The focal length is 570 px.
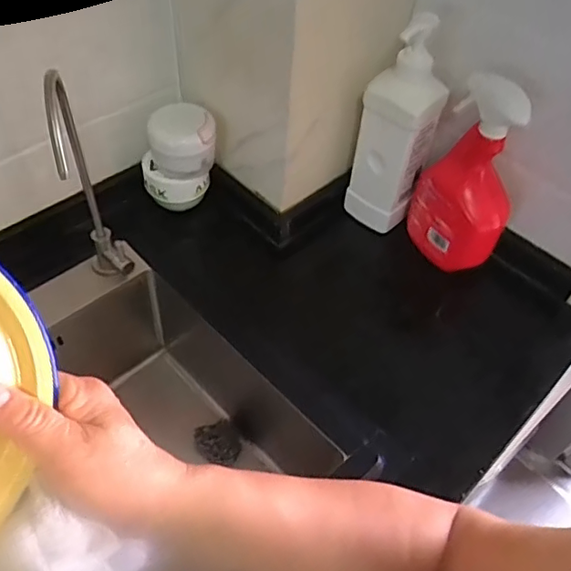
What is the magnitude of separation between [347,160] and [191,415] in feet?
1.381

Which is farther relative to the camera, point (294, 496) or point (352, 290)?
point (352, 290)

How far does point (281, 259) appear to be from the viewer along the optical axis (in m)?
0.783

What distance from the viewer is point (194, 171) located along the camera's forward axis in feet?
2.426

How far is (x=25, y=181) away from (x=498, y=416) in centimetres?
60.7

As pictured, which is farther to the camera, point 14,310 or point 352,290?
point 352,290

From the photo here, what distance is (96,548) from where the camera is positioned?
281 mm

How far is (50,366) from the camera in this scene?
0.961 feet

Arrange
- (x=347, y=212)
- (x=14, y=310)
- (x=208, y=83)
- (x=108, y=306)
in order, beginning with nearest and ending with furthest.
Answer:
(x=14, y=310), (x=208, y=83), (x=347, y=212), (x=108, y=306)

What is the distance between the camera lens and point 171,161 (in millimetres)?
726

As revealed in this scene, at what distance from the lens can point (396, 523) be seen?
325mm

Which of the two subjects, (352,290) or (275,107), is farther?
(352,290)

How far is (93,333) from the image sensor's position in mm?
912

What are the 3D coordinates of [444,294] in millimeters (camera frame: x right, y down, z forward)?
(196, 11, 696)

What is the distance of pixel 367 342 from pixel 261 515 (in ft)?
1.357

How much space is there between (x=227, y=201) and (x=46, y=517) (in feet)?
1.891

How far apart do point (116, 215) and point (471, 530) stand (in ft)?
1.869

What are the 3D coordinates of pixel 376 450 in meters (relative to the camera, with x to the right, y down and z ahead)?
(0.095, 0.172, 0.592)

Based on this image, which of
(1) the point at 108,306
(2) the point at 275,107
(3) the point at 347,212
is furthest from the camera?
(1) the point at 108,306

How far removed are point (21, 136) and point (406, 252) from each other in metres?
0.487

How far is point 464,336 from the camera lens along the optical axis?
67.3 centimetres

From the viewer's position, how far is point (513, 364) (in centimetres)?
66.3

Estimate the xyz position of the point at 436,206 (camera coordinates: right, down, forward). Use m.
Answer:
(0.188, -0.098, 0.706)
